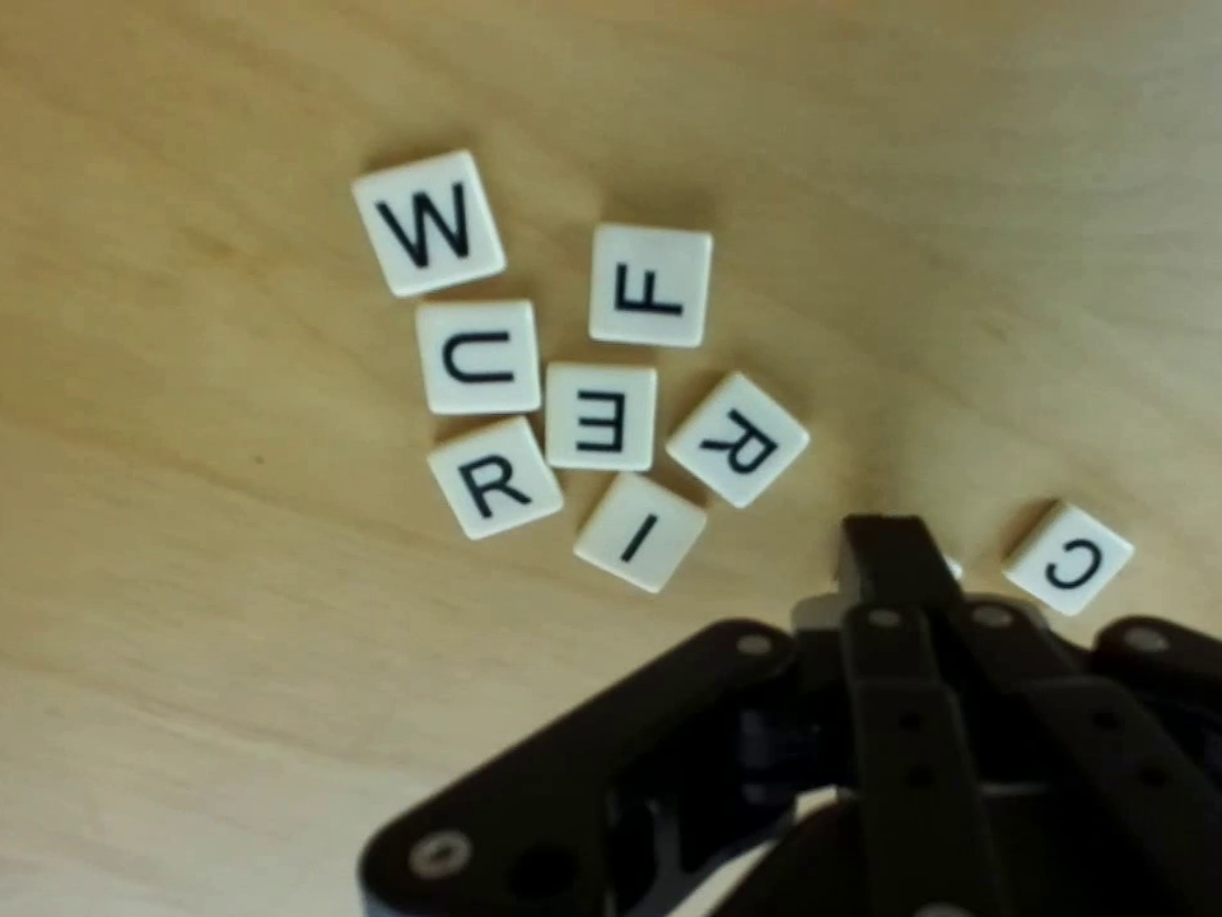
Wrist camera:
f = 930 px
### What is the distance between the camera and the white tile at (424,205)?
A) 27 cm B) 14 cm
B

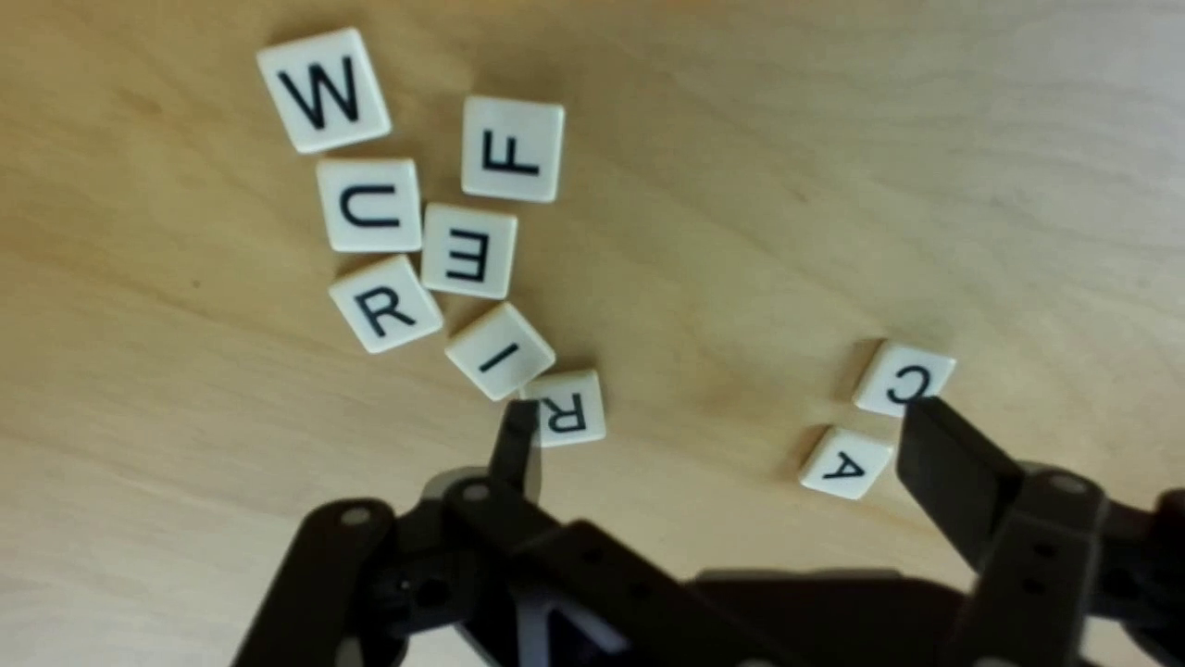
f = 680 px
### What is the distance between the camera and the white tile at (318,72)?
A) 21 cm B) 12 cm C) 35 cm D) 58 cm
B

